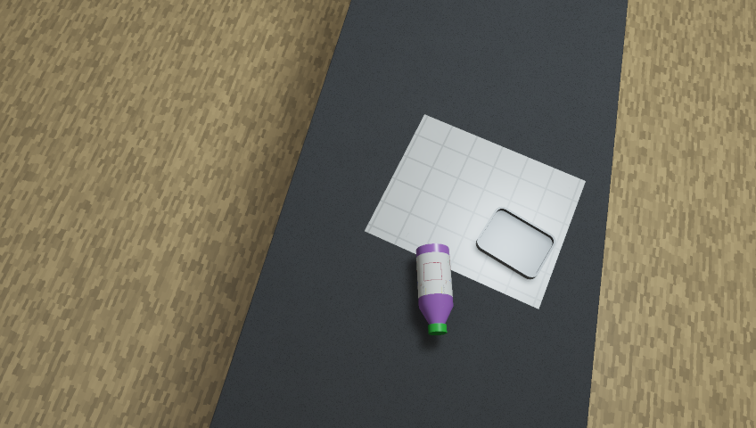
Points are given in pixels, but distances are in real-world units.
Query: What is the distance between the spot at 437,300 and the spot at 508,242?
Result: around 0.19 m
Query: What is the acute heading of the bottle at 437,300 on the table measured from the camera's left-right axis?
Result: around 89 deg
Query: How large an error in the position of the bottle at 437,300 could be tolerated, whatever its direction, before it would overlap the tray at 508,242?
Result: around 0.06 m
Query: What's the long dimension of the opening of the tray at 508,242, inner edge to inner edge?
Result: around 0.11 m
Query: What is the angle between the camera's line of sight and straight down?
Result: around 24 deg
